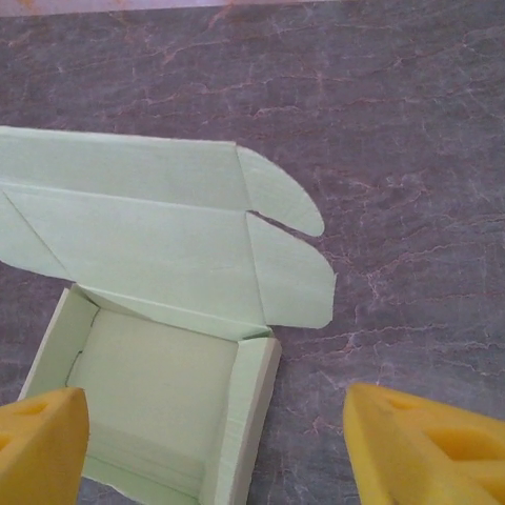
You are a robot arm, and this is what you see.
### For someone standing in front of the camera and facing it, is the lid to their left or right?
right

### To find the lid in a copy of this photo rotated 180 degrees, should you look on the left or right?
right

